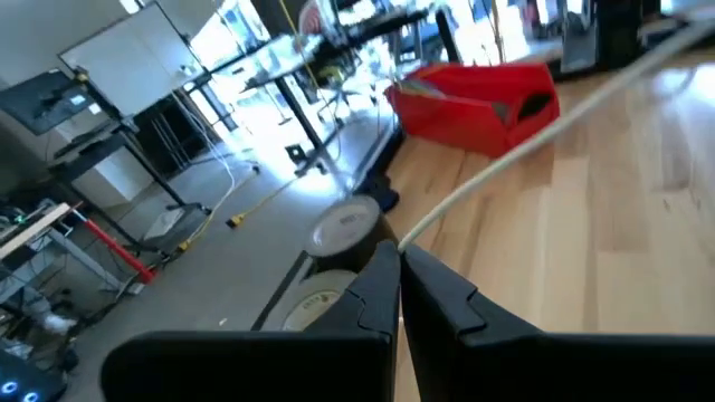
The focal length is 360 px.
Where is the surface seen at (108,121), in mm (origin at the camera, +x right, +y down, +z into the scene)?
(-1927, -639, 2739)

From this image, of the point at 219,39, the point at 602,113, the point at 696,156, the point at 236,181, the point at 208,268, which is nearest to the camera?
the point at 696,156

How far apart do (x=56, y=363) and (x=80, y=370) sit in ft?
0.597

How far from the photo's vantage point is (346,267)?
16.57 inches

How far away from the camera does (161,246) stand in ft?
9.912

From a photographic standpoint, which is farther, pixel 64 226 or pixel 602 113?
pixel 64 226

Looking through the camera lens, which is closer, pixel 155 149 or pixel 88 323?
pixel 88 323

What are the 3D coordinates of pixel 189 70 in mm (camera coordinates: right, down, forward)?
(-1929, -1507, 4042)

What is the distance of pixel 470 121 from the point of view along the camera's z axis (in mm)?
518

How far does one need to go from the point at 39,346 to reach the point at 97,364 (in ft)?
2.318

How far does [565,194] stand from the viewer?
42.1 centimetres

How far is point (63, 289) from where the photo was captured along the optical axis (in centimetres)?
294.9

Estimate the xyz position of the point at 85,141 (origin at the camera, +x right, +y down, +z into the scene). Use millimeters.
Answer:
(-2027, -467, 2633)

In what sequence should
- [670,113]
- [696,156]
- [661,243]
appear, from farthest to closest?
[670,113] > [696,156] > [661,243]

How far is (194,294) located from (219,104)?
2604mm

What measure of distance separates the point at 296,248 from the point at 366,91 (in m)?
1.956

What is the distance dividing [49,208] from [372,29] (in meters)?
2.344

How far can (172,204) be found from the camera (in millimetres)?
3486

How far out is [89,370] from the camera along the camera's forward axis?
6.918ft

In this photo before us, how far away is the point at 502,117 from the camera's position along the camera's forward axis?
490 millimetres

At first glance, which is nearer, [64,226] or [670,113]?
[670,113]

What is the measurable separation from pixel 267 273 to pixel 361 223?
69.62 inches

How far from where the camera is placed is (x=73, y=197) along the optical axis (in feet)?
8.810
